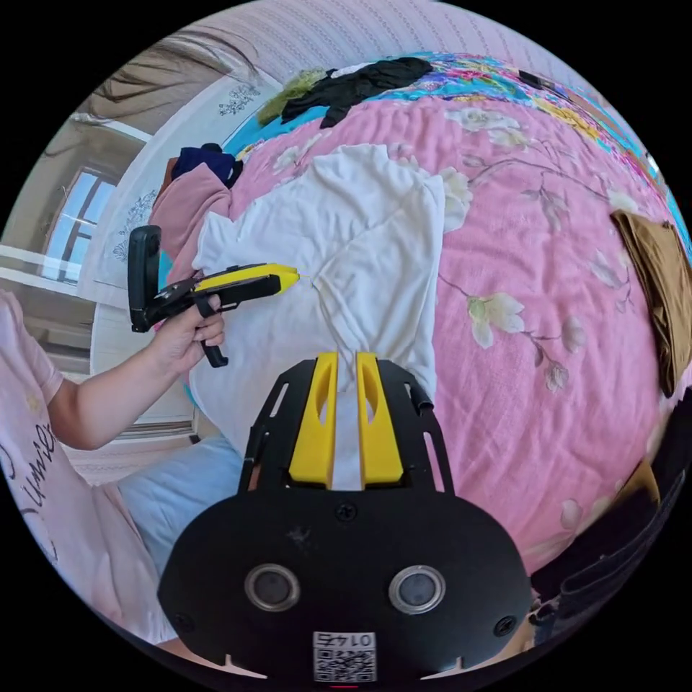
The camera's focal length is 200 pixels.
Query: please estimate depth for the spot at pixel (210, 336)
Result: 20.5 centimeters
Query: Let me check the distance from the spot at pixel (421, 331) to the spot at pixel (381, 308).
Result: 4.6 centimeters
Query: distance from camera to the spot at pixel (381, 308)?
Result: 18.5 centimeters
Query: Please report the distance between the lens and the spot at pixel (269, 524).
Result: 3.9 centimeters
